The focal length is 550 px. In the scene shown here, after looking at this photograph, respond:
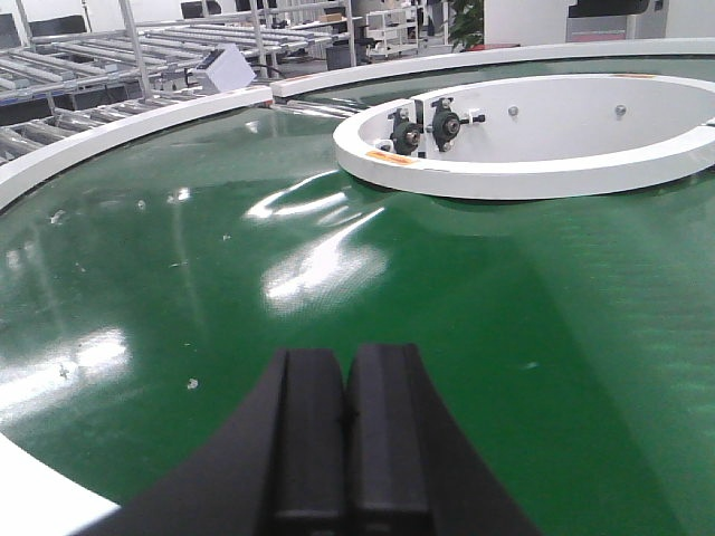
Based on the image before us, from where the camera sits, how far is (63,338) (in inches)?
17.74

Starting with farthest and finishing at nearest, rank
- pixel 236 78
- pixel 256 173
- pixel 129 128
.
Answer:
pixel 236 78
pixel 129 128
pixel 256 173

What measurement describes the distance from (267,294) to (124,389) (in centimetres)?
14.4

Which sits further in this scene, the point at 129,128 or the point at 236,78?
the point at 236,78

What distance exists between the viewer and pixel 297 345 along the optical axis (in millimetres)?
407

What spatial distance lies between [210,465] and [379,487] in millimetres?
25

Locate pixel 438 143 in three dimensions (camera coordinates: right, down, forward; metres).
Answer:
(0.179, -0.197, 1.083)

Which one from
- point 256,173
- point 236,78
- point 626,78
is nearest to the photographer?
point 256,173

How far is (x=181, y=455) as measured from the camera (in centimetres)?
32.1

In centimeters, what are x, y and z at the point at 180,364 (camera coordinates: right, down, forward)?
(-12.1, 8.8, 40.0)

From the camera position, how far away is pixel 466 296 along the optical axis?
44.4 cm

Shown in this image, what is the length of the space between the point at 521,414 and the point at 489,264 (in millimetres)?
190

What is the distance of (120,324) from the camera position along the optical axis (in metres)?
0.463

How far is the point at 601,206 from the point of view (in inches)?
22.68

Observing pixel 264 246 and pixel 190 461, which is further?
pixel 264 246

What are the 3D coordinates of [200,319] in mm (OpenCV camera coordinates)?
(-122, 63, 455)

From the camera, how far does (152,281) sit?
0.529m

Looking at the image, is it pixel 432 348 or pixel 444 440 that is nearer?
pixel 444 440

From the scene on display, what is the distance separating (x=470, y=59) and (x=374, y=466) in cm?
162.2

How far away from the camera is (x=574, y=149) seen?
1084 millimetres

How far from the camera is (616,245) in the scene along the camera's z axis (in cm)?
49.5

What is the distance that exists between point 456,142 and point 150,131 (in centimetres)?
64.5

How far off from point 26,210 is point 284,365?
0.804 metres
